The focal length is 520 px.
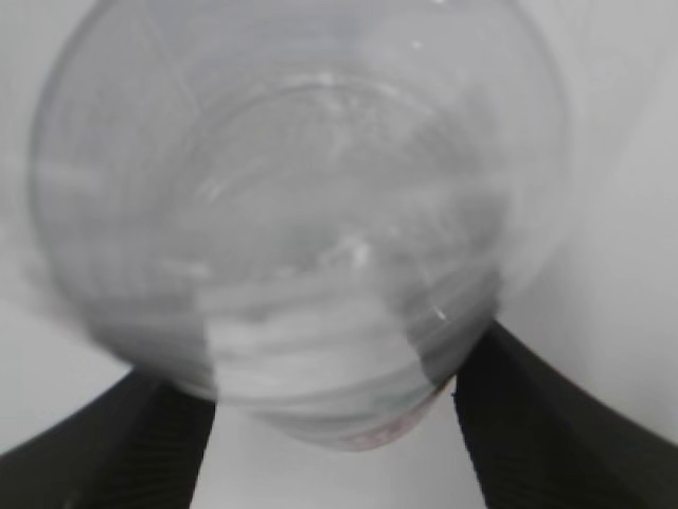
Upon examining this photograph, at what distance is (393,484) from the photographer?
159 mm

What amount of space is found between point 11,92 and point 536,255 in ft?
0.750

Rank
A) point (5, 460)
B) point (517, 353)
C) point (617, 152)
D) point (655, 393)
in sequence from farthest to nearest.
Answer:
point (617, 152) > point (655, 393) > point (517, 353) > point (5, 460)

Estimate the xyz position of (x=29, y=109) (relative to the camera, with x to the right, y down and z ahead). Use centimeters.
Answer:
(-13.4, -5.4, 22.4)

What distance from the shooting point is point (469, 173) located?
200mm

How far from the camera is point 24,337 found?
186 millimetres

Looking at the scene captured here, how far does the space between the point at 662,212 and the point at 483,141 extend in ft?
0.219

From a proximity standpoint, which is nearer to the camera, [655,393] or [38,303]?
[655,393]

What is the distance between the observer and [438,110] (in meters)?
0.210

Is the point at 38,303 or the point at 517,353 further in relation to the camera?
the point at 38,303

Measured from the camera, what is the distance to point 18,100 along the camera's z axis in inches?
8.93

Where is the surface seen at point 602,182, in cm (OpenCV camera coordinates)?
(9.4, -1.9, 19.0)

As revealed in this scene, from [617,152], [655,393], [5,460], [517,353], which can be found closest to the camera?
[5,460]

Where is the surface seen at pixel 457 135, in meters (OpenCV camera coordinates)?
(0.046, -0.039, 0.206)

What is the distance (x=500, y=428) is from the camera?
0.100m

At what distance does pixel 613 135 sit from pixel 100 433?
0.194 m

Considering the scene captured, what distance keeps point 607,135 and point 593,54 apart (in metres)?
0.038

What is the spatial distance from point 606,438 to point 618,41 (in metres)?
0.191

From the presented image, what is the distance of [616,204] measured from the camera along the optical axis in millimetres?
186

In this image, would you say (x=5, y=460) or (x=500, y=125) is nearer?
(x=5, y=460)

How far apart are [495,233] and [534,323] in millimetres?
36

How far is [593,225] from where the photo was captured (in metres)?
0.184

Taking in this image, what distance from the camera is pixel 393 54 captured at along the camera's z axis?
221 millimetres
